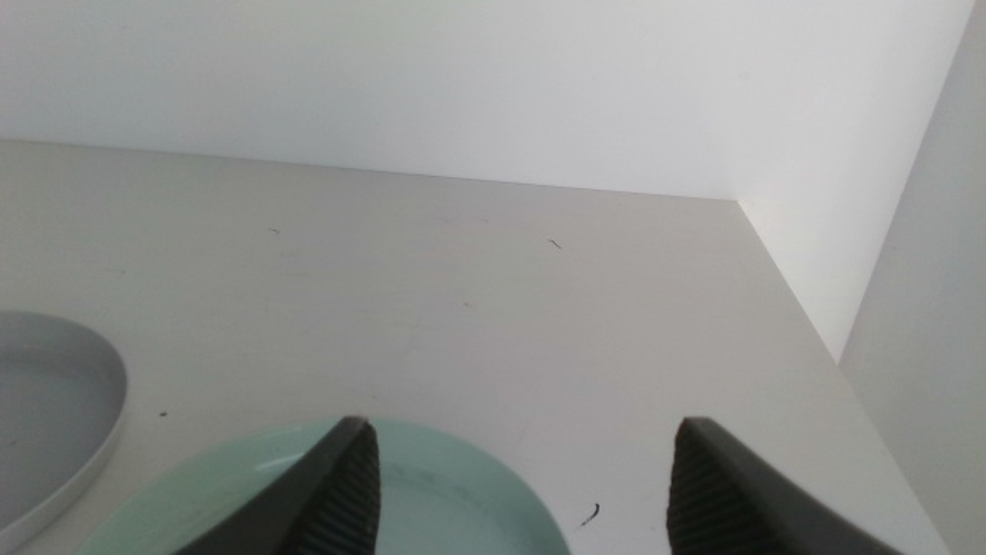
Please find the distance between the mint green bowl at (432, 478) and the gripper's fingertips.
214 mm
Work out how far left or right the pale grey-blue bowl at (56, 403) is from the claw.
Left: 226 mm
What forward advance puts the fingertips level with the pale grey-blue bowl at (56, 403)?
206 mm
